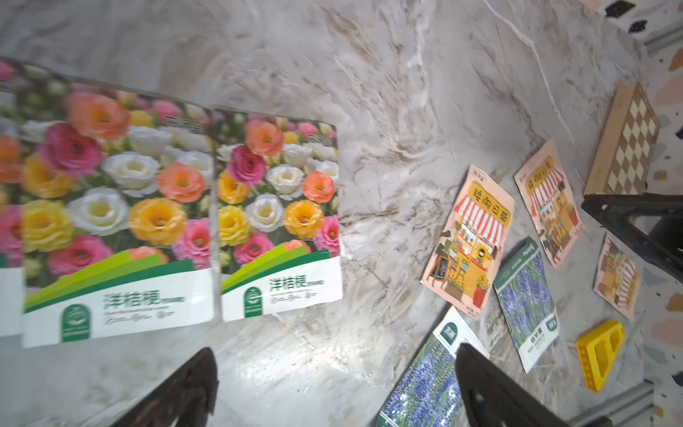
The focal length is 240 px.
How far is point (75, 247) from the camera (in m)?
0.175
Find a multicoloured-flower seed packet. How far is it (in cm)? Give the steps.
Location: (530, 312)
Edges: (513, 254), (540, 355)
Span in pixels = √((540 − 513)² + (355 − 254)²) = 105 px
Actual span ≈ 16.4 cm
Distance from the camera = focal length × actual span ÷ span in pixels = 240 × 16.4 ÷ 105 = 37.5 cm
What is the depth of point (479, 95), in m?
0.338
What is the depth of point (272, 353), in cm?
22.8
